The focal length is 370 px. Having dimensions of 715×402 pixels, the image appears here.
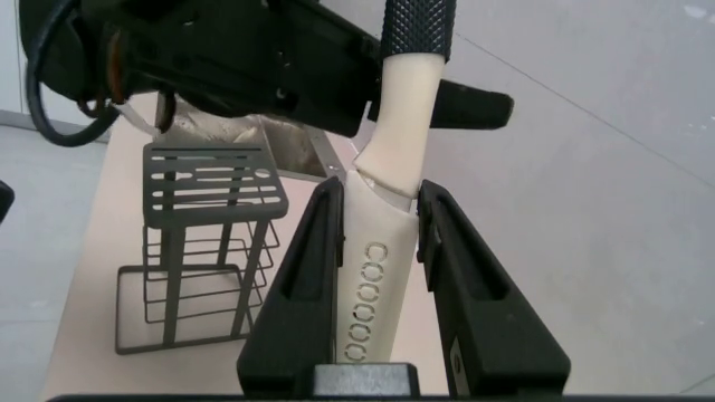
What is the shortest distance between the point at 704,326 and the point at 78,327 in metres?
0.611

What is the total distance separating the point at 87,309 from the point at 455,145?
0.595m

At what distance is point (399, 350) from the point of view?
1.576 ft

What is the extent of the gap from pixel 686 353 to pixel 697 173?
0.174 meters

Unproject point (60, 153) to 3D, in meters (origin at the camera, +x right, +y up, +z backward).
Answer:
(-1.243, 0.192, -1.543)

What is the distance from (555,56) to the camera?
513 millimetres

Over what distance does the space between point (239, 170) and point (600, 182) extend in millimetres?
416

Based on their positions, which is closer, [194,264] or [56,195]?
[194,264]

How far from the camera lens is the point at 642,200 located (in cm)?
39.5

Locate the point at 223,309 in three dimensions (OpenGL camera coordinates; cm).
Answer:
(-15.8, -13.5, -44.2)

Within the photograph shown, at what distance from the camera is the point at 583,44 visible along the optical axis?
478 mm

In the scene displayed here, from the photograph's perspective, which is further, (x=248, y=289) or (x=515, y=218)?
(x=515, y=218)

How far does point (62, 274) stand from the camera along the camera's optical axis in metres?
1.159

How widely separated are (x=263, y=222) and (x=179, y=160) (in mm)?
108

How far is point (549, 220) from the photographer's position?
1.613 feet

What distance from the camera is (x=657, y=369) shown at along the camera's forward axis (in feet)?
1.198

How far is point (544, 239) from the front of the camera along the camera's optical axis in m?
0.493

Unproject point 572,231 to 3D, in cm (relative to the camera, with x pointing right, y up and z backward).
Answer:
(27.6, -4.2, -46.0)

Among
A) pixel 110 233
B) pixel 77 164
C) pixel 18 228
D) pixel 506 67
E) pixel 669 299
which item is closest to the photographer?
pixel 669 299

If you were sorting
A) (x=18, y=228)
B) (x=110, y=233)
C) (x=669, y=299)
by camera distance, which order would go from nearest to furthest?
(x=669, y=299) → (x=110, y=233) → (x=18, y=228)

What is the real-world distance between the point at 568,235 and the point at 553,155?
0.110 m

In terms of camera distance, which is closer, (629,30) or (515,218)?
(629,30)

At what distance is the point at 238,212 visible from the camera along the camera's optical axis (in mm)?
304
